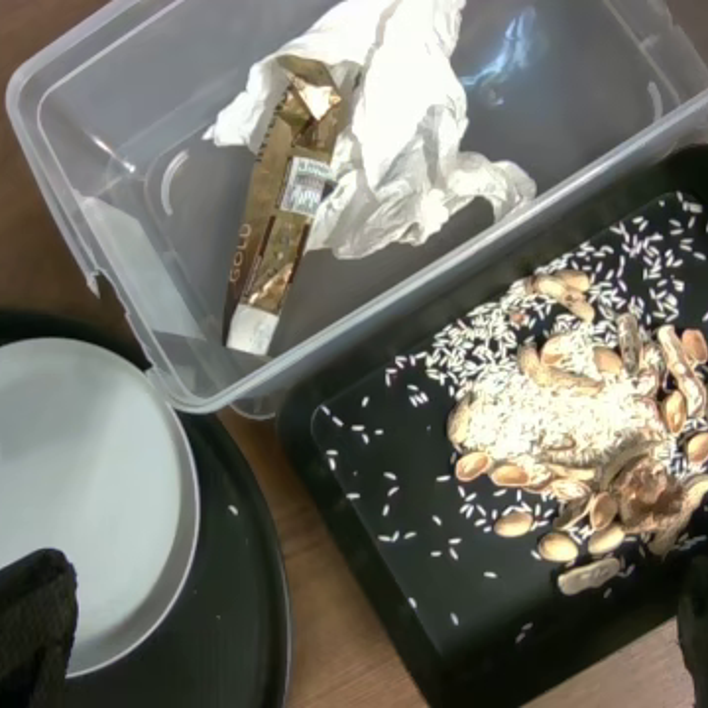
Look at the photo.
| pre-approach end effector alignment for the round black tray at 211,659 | 9.1cm left, 23.0cm down |
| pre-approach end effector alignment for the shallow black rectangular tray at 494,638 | 6.3cm right, 20.7cm down |
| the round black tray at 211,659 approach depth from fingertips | 17.7cm |
